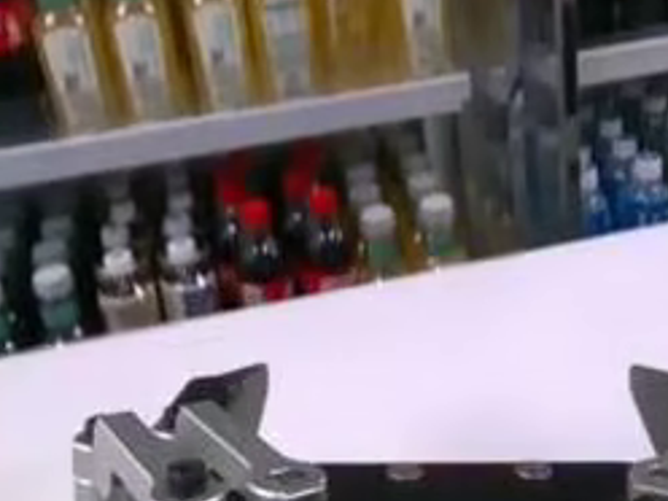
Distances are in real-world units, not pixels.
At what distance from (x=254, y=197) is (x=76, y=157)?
8.14 inches

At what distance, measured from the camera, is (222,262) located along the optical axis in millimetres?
1020

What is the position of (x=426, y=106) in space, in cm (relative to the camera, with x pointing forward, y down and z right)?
(94.1, -15.5, 10.1)

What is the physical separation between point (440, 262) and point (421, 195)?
0.274ft

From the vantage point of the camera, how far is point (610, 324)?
38.5 cm

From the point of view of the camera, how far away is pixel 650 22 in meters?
0.98

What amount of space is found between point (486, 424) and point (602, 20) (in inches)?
29.53

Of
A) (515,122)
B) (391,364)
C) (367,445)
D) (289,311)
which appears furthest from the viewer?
(515,122)

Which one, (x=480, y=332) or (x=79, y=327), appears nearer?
(x=480, y=332)

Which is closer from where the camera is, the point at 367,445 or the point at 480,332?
the point at 367,445

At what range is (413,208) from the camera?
3.488 feet

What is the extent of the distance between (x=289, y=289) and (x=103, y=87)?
0.30 metres

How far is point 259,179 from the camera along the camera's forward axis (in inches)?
42.21

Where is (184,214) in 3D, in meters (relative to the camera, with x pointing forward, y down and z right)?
(1.070, -0.045, -0.175)

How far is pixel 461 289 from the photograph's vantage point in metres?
0.42

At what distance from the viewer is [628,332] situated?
0.38 meters

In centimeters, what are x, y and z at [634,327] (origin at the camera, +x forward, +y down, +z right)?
(38.1, 3.3, 13.0)

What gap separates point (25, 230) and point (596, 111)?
75.6 centimetres

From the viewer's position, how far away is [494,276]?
432 millimetres

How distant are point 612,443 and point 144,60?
0.69 m

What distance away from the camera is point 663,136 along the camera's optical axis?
1098 mm

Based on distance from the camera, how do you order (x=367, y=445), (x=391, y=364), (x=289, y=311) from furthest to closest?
(x=289, y=311) > (x=391, y=364) > (x=367, y=445)

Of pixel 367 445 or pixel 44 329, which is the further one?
pixel 44 329
